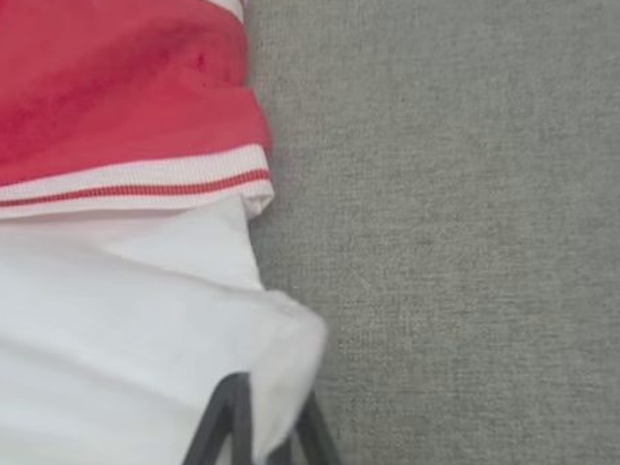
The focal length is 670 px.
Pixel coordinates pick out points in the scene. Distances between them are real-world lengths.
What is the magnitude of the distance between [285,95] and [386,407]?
0.329ft

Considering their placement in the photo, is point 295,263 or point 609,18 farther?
point 609,18

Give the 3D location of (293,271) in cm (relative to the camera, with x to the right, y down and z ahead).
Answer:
(-0.5, 1.0, 17.3)

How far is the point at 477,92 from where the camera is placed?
0.635 ft

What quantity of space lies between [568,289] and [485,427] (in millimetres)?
38

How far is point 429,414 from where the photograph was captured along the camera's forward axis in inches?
5.87

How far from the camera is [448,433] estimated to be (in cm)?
14.7

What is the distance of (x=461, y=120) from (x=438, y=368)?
0.071 meters

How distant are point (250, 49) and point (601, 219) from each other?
11.6 cm

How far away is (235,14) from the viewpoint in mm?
196

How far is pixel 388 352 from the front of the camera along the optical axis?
15.7cm

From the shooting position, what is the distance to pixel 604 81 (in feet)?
0.619

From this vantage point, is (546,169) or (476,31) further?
(476,31)

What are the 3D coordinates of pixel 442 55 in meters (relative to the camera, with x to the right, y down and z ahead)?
(0.037, -0.049, 0.203)

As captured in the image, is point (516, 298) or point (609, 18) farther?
point (609, 18)

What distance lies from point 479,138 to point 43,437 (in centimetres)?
13.1

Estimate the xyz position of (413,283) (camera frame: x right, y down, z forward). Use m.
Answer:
(0.025, 0.013, 0.165)

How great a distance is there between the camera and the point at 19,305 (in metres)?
0.146

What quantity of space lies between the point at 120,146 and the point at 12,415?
76 mm

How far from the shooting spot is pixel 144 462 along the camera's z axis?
0.417ft

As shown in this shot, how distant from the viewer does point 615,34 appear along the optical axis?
19.7cm
